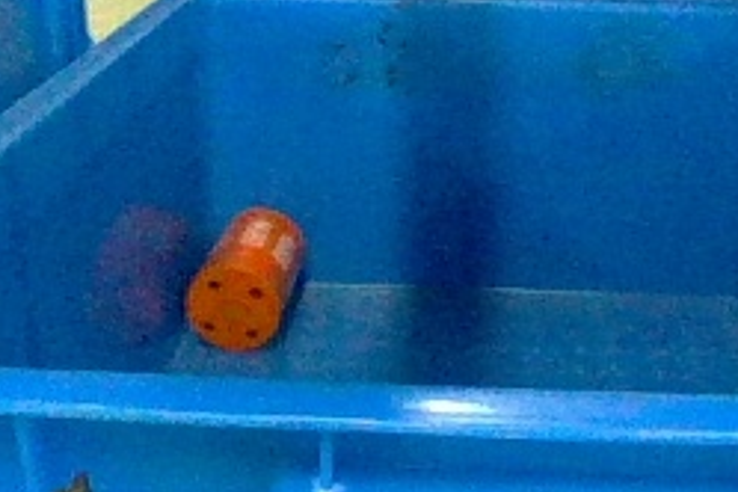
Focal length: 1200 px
1. The orange cap — real length?
a. 0.08m
b. 0.04m
a.
2. Give me the width of the orange cap, please.
a. 0.04m
b. 0.07m
c. 0.18m
d. 0.11m
a.
